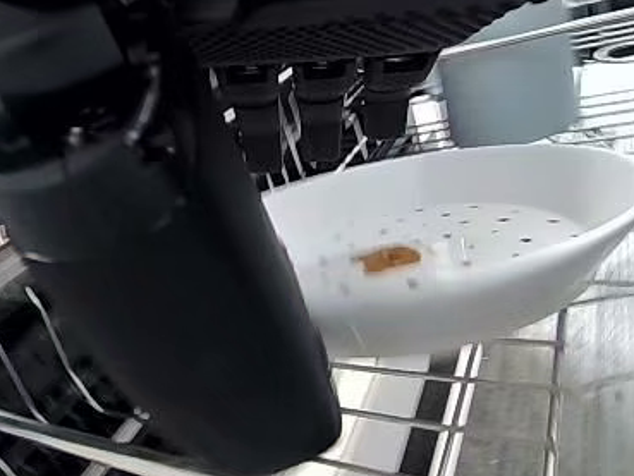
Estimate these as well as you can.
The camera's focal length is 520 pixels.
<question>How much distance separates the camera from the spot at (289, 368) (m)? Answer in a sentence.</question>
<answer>The depth is 0.091 m.</answer>
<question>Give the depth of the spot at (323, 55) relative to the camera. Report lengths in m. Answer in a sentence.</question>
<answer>It's 0.079 m away.</answer>
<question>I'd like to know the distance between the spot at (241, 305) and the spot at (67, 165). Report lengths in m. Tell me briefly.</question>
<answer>Around 0.034 m.</answer>
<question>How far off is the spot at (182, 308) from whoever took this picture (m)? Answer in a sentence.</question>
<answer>The depth is 0.072 m.</answer>
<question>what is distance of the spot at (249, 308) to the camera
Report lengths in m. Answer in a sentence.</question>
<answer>The depth is 0.081 m.</answer>
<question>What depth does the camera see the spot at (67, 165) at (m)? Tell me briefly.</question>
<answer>0.054 m, roughly.</answer>
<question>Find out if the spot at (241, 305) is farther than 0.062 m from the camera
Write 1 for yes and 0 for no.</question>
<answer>1</answer>
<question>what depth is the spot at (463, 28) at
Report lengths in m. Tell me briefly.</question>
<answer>0.071 m, roughly.</answer>
